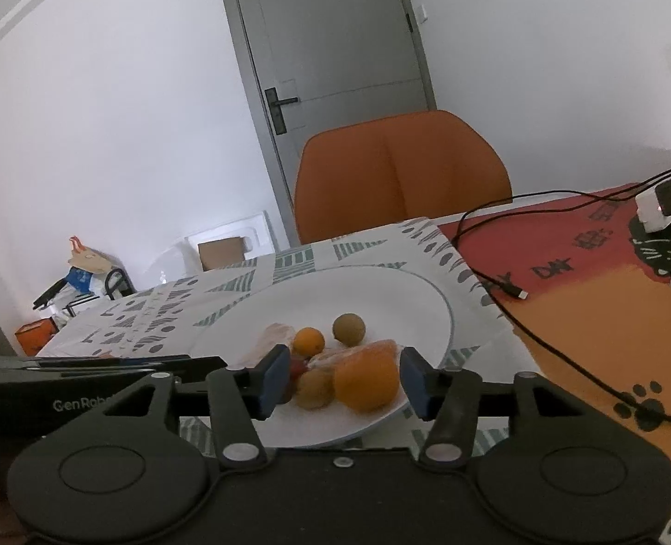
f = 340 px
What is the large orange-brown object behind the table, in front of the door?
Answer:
It is the back of a chair.
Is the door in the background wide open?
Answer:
No, it's closed.
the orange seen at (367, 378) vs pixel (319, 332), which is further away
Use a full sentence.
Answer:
Checking the orange seen at (367, 378) against pixel (319, 332), the farther from the camera turns out to be pixel (319, 332).
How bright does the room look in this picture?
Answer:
The room looks rather dim, with soft, muted lighting.
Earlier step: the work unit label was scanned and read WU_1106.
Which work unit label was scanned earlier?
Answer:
WU_1106
